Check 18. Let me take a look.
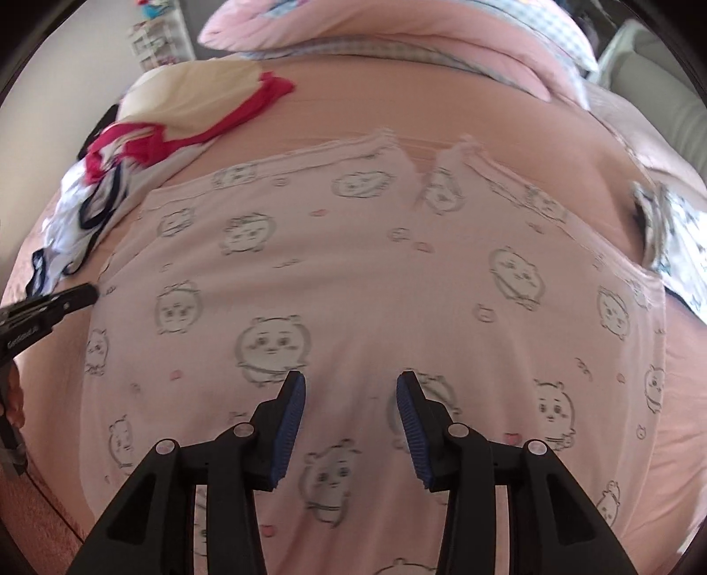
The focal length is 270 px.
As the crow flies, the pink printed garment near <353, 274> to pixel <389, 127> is 20.0cm.
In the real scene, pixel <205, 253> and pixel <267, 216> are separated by 5.2cm, point to point.
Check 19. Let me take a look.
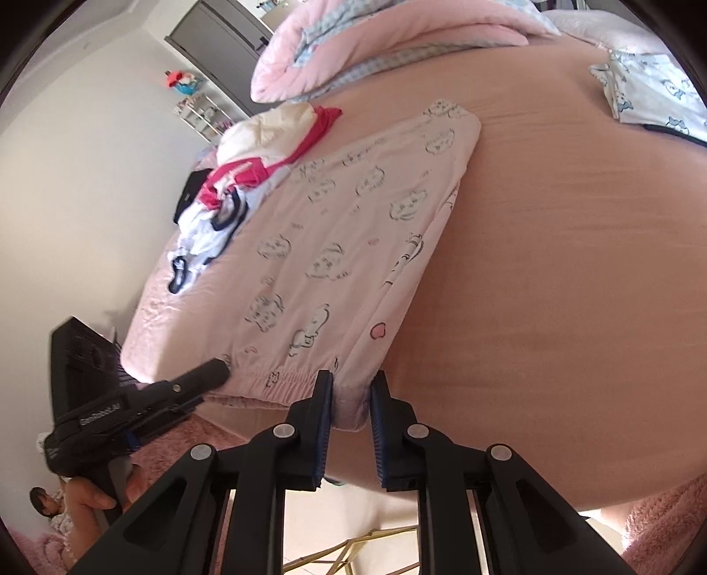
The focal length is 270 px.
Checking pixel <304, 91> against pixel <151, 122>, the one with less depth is pixel <304, 91>.
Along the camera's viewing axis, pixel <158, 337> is 46.2cm out.
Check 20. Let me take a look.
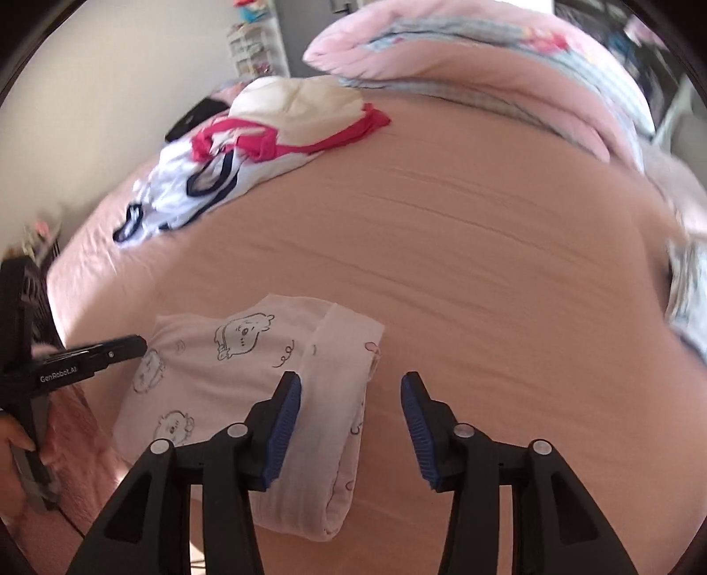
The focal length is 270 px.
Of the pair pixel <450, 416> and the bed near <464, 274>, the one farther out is the bed near <464, 274>.
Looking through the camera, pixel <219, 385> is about 16.5cm away.
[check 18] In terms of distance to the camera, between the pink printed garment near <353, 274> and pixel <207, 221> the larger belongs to pixel <207, 221>.
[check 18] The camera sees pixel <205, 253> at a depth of 17.4cm.
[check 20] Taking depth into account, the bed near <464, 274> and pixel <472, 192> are 13.9cm apart.
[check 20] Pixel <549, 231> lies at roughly 23.5cm from the camera.
